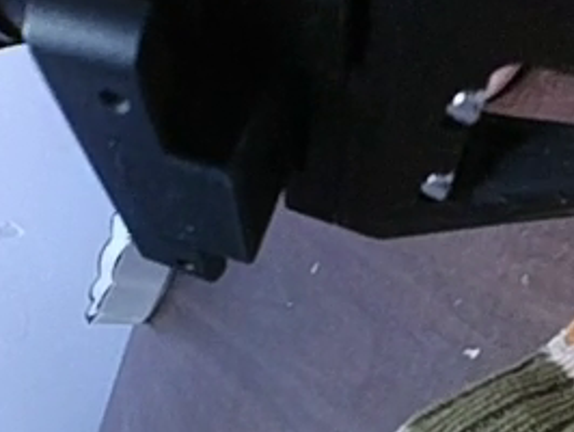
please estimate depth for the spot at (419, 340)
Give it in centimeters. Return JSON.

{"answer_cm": 20.1}

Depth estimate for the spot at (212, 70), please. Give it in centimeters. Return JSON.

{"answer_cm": 7.9}

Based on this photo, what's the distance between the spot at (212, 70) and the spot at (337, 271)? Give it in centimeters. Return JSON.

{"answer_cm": 19.9}

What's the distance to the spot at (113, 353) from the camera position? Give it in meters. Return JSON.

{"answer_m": 0.701}

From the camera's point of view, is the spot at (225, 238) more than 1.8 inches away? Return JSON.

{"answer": true}

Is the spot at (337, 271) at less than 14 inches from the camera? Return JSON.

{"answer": true}

